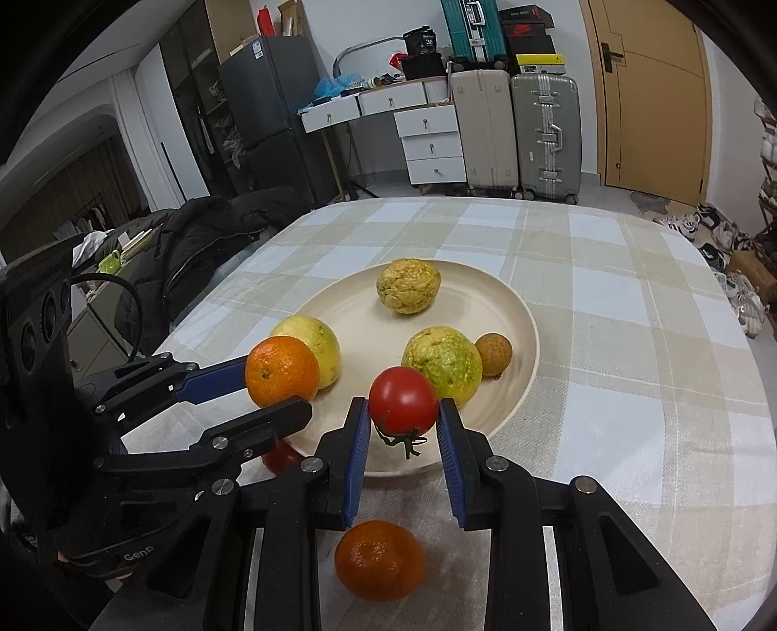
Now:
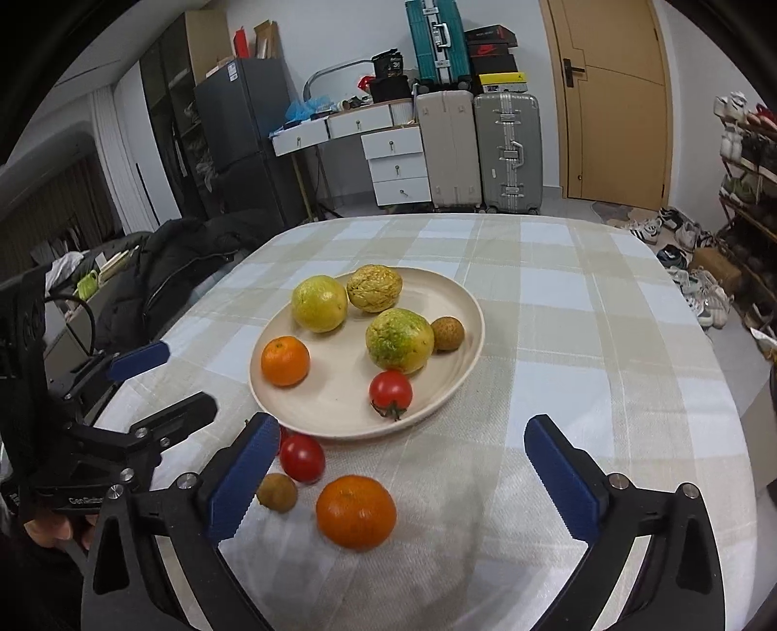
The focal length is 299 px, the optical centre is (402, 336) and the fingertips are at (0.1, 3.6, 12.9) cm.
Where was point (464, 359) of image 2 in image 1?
[512, 385]
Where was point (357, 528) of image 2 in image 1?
[381, 581]
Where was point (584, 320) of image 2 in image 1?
[640, 336]
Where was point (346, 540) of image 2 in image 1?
[367, 592]
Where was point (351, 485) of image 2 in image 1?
[377, 536]
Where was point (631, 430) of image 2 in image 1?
[680, 473]
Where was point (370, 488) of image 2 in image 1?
[399, 541]
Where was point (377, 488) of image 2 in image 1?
[406, 540]
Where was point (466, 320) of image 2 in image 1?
[516, 333]
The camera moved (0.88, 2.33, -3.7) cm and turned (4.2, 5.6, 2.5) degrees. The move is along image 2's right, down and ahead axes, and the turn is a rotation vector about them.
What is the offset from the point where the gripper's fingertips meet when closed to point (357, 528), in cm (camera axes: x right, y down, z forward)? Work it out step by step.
Match in image 1: (381, 581)
Lens distortion: too large to triangulate
Depth ≈ 12.9 cm
Right of the camera ≈ -2.3 cm
Down from the camera ≈ 9.9 cm
From the fingertips = (right, down, depth) - fingertips = (-2.3, 9.9, 12.9) - (0.1, 3.6, 12.9) = (-2.4, 6.3, 0.0) cm
Is that point where the fingertips would close? no
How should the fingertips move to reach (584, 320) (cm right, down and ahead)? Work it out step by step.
Match in image 1: (640, 336)
Lens distortion: large, but it has little effect on this depth
Without the rotation = (640, 336) rotated by (-4.2, -5.6, -2.5) degrees = (596, 348)
Parallax in y = 348 - 320 = 28 px
Pixels from centre = 348 - 336 = 12 px
Depth = (focal length * move down - pixels from centre * move ahead) / parallax = (299 * 2.33 - 12 * (-3.7)) / 28 = (696.67 - (-44.4)) / 28 = 741.07 / 28 = 26.5 cm
Right of the camera ≈ 18.7 cm
Down from the camera ≈ -1.6 cm
From the fingertips = (right, down, depth) - fingertips = (18.7, -1.6, 26.5) - (0.1, 3.6, 12.9) = (18.6, -5.2, 13.6) cm
Is that point where the fingertips would close? no
